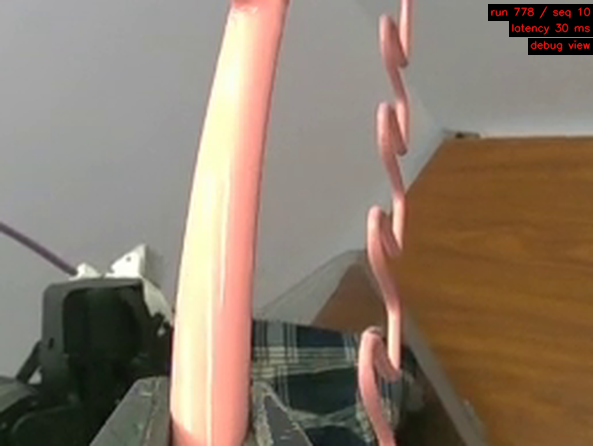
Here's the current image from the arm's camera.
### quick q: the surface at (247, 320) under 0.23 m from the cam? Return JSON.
{"answer": true}

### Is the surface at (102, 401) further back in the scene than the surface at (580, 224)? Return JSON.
{"answer": false}

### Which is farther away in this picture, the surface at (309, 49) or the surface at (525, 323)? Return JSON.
{"answer": "surface at (309, 49)"}

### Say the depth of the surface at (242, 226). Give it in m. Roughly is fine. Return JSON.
{"answer_m": 0.14}

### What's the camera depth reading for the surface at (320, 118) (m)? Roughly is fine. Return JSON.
{"answer_m": 1.11}

